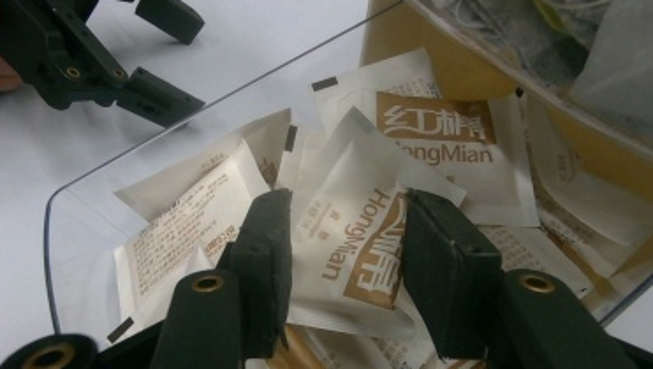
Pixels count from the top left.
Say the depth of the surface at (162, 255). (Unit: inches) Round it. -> 5 inches
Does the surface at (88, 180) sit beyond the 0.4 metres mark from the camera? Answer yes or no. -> no
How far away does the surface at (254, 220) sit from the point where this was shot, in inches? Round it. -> 3 inches
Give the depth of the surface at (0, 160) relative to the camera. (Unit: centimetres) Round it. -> 20 centimetres
